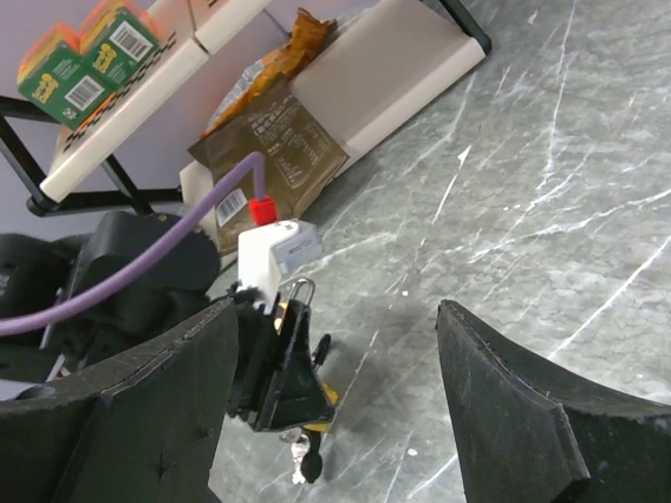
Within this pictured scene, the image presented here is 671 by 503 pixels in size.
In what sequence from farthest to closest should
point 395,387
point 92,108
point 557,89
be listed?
point 92,108
point 557,89
point 395,387

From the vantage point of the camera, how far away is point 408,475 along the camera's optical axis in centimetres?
35.7

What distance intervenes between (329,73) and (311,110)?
74 millimetres

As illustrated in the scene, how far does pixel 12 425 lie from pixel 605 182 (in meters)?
0.42

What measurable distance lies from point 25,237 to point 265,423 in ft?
0.66

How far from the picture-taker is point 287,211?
1.822 feet

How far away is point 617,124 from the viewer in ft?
1.30

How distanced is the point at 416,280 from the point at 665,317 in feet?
0.67

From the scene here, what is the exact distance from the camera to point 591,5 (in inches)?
18.97

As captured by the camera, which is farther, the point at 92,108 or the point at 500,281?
the point at 92,108

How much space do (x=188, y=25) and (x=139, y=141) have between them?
331mm

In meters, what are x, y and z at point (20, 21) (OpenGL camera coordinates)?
(-0.435, 0.318, -0.654)

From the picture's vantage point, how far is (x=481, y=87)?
0.52m

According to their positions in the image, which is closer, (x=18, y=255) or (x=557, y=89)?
(x=18, y=255)

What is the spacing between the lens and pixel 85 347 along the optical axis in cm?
29.1

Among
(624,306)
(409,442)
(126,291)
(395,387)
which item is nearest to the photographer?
(126,291)

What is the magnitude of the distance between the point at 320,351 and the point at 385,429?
0.11 m

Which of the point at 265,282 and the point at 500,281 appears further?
the point at 500,281

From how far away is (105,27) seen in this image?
0.50m

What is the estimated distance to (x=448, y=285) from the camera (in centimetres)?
41.9

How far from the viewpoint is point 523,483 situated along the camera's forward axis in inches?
2.83

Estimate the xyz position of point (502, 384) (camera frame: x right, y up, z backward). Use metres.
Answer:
(0.030, -0.024, -0.083)

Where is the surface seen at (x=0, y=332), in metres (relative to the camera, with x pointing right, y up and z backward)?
(-0.175, -0.042, -0.247)
